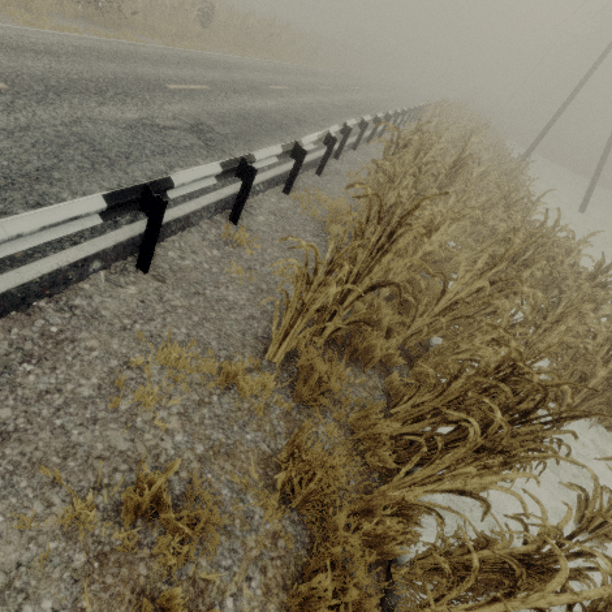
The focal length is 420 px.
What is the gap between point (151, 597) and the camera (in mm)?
2393

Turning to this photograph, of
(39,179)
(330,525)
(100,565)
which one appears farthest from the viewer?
(39,179)

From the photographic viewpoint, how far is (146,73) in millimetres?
9269

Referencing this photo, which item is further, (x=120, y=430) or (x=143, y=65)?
(x=143, y=65)

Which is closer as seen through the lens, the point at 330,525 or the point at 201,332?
the point at 330,525

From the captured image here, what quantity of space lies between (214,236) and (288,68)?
61.7 feet

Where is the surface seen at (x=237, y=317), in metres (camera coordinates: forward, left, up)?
(4.47, 0.76, -0.10)

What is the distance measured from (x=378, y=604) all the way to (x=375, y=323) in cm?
277

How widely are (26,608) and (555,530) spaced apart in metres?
3.30

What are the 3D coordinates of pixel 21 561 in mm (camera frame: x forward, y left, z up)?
(2213, 1531, -1359)

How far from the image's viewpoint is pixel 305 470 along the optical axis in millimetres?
3163

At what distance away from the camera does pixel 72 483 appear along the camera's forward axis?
2589 mm

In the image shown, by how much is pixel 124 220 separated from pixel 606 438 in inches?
296

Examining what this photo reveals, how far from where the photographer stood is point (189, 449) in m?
3.12

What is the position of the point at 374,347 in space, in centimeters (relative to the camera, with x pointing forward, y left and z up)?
(473, -71, -42)

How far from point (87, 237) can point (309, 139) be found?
5195 mm

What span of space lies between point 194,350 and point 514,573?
2887 millimetres

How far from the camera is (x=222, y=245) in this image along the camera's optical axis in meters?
5.40

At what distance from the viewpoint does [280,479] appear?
2.95 metres

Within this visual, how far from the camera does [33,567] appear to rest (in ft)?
7.29

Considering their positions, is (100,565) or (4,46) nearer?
(100,565)

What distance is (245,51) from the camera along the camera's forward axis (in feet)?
68.8

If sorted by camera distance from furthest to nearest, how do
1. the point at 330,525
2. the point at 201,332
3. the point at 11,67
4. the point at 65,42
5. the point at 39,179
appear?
the point at 65,42 → the point at 11,67 → the point at 39,179 → the point at 201,332 → the point at 330,525
